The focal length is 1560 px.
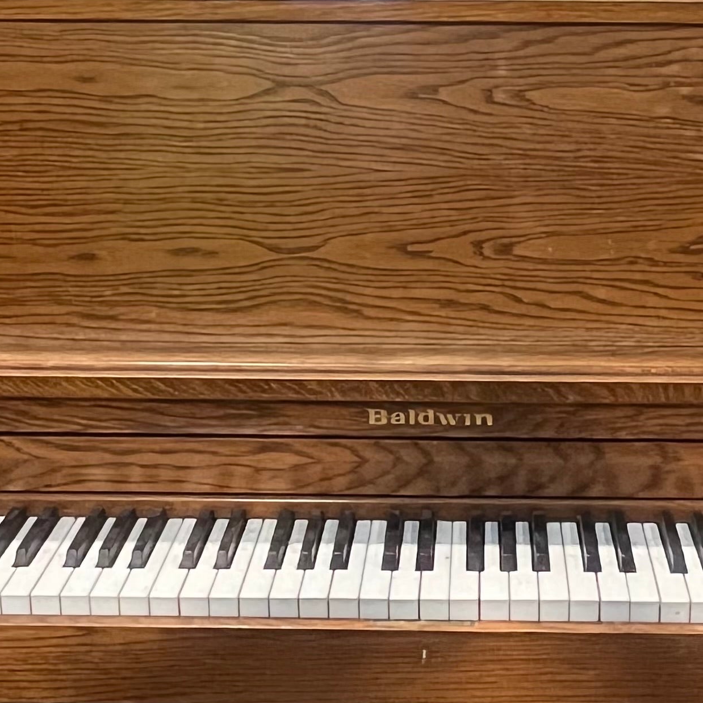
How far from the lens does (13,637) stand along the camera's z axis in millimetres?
1434

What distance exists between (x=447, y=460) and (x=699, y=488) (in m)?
0.25

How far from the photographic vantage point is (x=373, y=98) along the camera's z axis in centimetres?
154

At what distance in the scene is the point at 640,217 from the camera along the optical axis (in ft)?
5.04

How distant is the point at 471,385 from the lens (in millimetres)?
1470

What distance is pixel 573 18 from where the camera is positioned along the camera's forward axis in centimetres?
149

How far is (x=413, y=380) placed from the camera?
1474 mm

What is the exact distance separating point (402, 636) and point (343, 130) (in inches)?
19.7

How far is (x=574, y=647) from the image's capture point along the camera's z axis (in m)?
1.39

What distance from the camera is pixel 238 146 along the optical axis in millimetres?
1559

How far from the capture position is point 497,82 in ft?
5.01

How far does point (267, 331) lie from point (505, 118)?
319 mm

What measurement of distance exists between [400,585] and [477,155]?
0.43 m

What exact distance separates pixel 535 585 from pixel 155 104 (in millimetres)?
604

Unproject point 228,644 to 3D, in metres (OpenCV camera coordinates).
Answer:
(-0.11, 0.26, 1.42)

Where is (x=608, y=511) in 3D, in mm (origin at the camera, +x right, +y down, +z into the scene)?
(252, 156, 1520)

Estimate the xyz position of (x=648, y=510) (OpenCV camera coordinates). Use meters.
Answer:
(0.29, 0.16, 1.52)

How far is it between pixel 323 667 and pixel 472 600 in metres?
0.15
